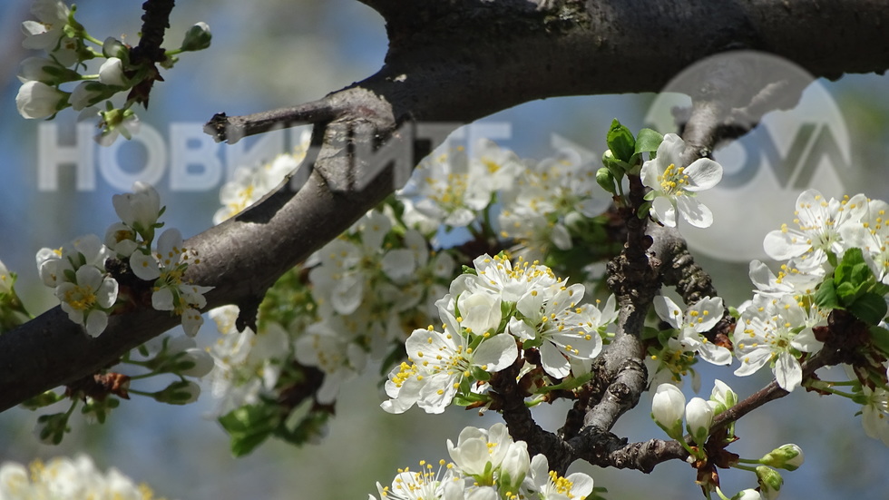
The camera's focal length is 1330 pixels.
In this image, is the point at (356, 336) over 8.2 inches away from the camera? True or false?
True
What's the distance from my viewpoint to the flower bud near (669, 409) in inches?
12.8 inches
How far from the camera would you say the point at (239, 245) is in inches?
14.2 inches
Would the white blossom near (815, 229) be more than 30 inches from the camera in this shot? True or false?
False
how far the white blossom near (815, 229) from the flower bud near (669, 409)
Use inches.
2.4 inches
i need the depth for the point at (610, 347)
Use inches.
13.6 inches
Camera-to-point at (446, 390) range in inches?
12.7 inches
